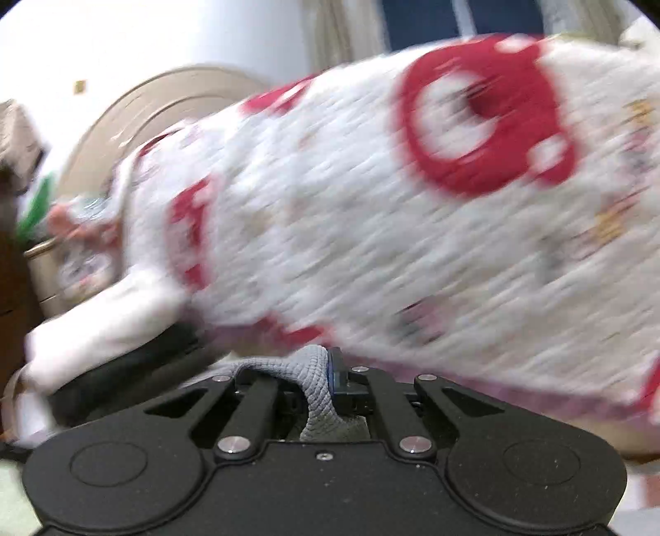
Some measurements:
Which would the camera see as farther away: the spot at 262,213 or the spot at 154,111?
the spot at 154,111
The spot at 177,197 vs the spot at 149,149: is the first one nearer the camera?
yes
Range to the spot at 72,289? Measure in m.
0.61 m
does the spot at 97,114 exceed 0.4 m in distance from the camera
yes
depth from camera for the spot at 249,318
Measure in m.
0.54 m
